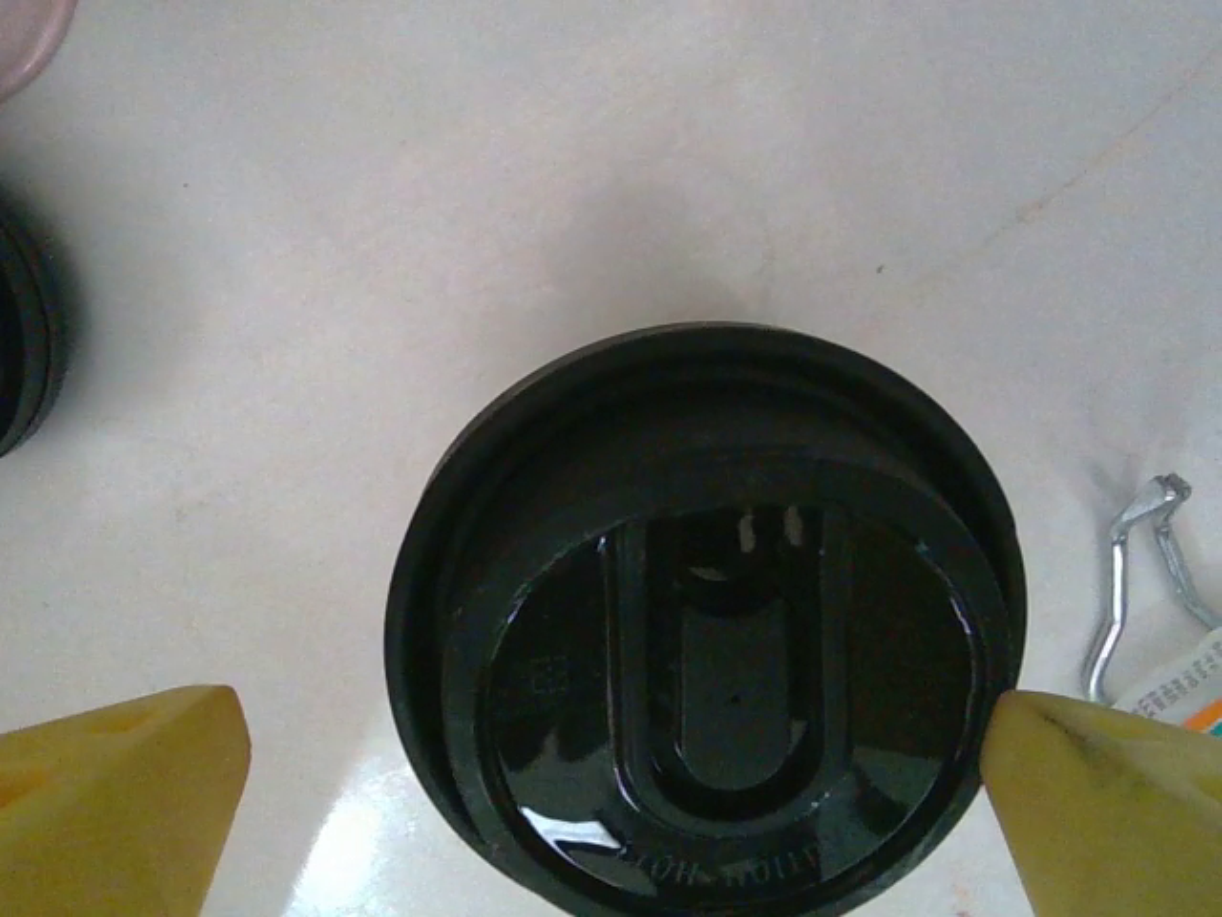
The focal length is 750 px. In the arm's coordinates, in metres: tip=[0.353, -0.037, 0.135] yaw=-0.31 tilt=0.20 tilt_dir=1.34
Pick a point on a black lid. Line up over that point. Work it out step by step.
Black lid: pixel (707, 612)
Spot straight below the gripper: (618, 696)
Offset right in the picture ≈ 0.011 m
Offset up in the picture ≈ 0.012 m
Picture right, in the arm's axes = (cos(yaw), sin(yaw)) = (cos(-0.31), sin(-0.31)) = (0.952, -0.305)
Picture up, in the arm's axes = (-sin(yaw), cos(yaw)) = (0.305, 0.952)
Move = offset right * picture right + offset up * picture up = 0.011 * (0.952, -0.305) + 0.012 * (0.305, 0.952) = (0.014, 0.008) m
Goal = tip + move = (0.353, -0.037) + (0.014, 0.008) = (0.367, -0.029) m
Length of the move = sqrt(0.014^2 + 0.008^2) = 0.016 m
Lined up before the move (within 0.02 m)? 0.016 < 0.02, so yes
